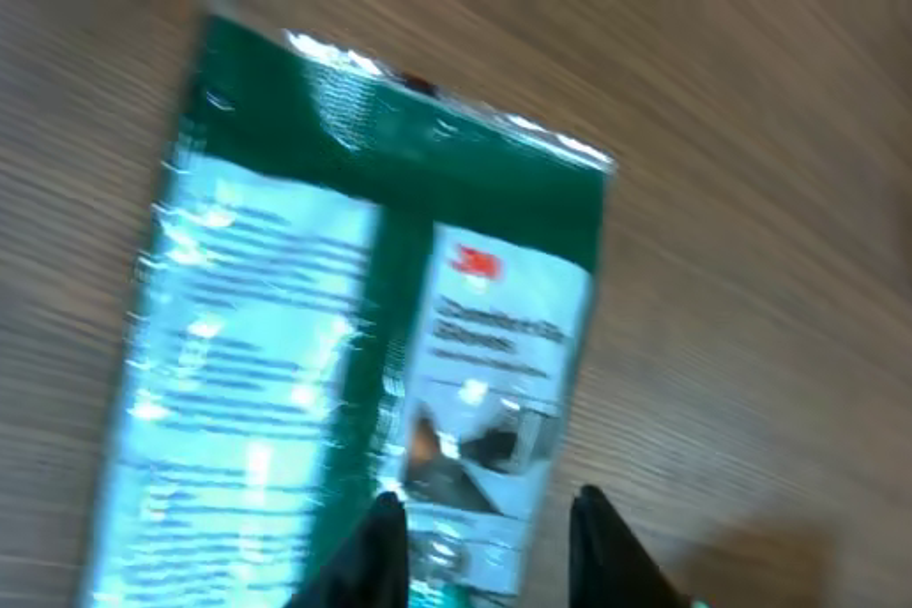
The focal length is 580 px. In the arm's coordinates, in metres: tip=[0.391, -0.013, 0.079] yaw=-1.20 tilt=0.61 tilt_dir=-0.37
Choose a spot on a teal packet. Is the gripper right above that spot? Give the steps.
Teal packet: at (366, 273)
Spot straight below the gripper: (368, 428)
Gap right in the picture ≈ -0.001 m
Gap up in the picture ≈ 0.045 m
Picture right, in the arm's axes = (cos(yaw), sin(yaw)) = (cos(-1.20), sin(-1.20)) = (0.362, -0.932)
Picture up, in the arm's axes = (-sin(yaw), cos(yaw)) = (0.932, 0.362)
Move = gap right * picture right + gap up * picture up = -0.001 * (0.362, -0.932) + 0.045 * (0.932, 0.362) = (0.042, 0.017) m
Target = tip + move = (0.391, -0.013) + (0.042, 0.017) = (0.433, 0.004) m
Length of the move = sqrt(0.042^2 + 0.017^2) = 0.045 m
Lined up (within 0.02 m)? 0.045 >= 0.02, so no
